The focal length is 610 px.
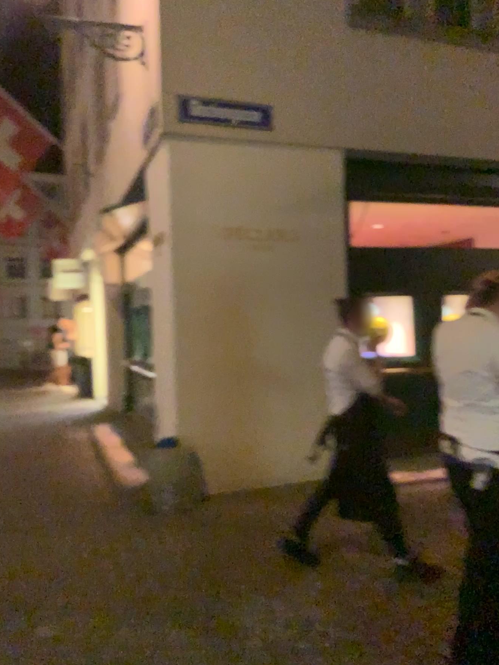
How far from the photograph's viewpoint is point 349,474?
377cm

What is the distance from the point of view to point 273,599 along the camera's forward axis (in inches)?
131

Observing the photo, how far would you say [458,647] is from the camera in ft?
9.08

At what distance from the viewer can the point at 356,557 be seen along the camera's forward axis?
3.88 meters

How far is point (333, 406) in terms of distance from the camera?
3585mm

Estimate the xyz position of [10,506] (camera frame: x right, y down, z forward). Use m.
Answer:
(-1.84, 1.34, 4.74)

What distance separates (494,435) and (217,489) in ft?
9.47

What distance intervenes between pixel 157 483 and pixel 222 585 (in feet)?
4.53

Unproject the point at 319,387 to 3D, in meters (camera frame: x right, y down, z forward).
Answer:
(0.42, 0.33, 3.69)

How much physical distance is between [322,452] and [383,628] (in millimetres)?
1038

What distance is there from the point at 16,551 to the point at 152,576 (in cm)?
100

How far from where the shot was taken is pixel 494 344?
243 centimetres

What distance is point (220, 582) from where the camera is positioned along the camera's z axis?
11.6 ft

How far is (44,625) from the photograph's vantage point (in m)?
3.10

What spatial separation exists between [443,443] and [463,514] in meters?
0.30

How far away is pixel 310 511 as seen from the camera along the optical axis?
12.8 ft

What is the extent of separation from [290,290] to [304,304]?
0.16 meters

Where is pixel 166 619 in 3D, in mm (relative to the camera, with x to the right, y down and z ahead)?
(-424, 1458, 3141)
